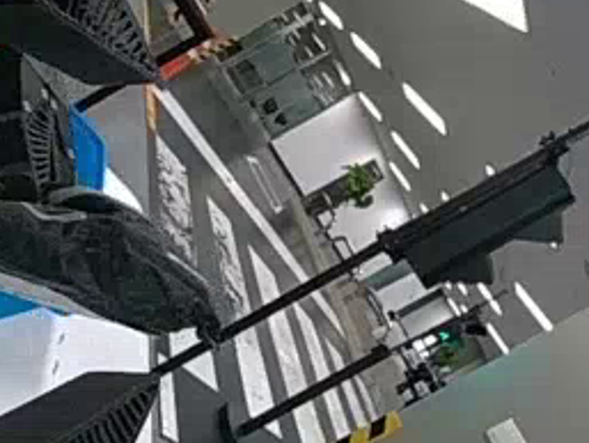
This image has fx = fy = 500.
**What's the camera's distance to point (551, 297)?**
Around 582.3 cm

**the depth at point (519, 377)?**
Around 212.3 cm

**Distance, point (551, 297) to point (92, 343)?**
Around 630.5 cm

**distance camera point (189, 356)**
Around 208.2 cm

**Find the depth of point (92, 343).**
Around 55.5 cm

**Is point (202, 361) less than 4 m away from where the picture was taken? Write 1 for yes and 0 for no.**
1

